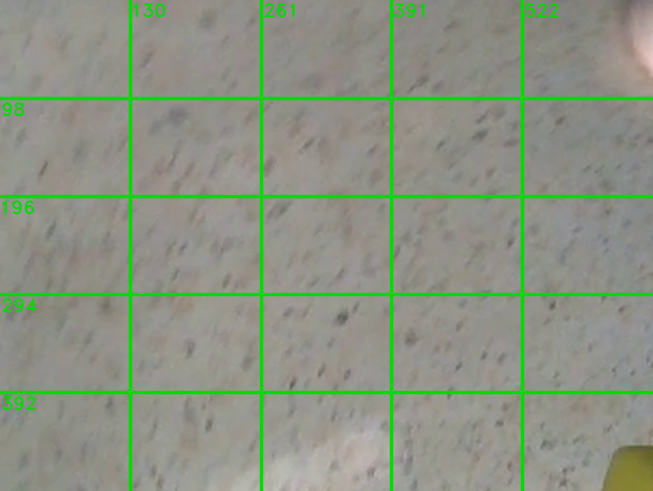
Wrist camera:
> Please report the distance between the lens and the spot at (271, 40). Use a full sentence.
The spot at (271, 40) appears at a camera distance of 22.4 cm.
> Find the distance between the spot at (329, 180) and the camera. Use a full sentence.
The distance between the lens and the spot at (329, 180) is 23.7 cm.
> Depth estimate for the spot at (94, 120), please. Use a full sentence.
From the lens, the spot at (94, 120) is about 20.3 cm away.
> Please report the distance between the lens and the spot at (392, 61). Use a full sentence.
Along the camera's viewing axis, the spot at (392, 61) is 24.4 cm out.
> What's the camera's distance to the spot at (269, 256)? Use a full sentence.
In this image, the depth of the spot at (269, 256) is roughly 23.0 cm.
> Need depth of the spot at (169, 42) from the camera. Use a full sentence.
The z-distance from the camera to the spot at (169, 42) is 21.1 cm.
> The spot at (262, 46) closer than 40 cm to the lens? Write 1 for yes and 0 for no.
1
